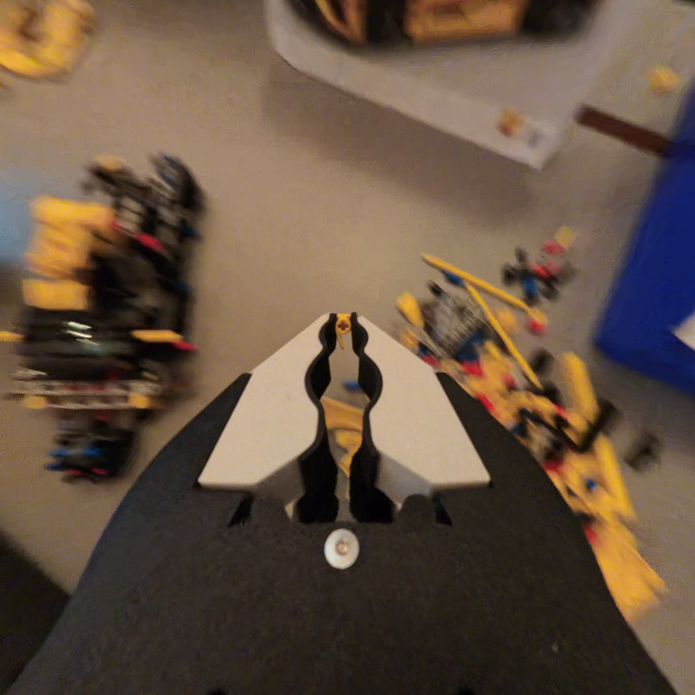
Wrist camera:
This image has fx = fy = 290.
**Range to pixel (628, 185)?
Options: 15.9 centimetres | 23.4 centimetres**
23.4 centimetres

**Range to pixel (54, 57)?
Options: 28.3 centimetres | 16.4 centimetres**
28.3 centimetres

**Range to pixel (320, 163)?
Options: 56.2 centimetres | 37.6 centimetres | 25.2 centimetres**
25.2 centimetres

